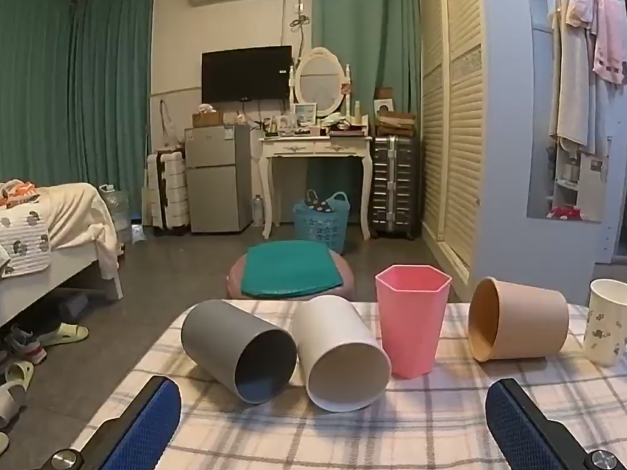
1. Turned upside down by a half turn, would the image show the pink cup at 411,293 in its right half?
no
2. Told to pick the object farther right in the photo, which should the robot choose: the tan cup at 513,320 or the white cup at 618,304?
the white cup
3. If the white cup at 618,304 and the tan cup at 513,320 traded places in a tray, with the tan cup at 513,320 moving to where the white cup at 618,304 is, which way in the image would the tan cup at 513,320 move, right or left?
right
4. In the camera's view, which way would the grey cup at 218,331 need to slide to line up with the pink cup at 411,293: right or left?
right
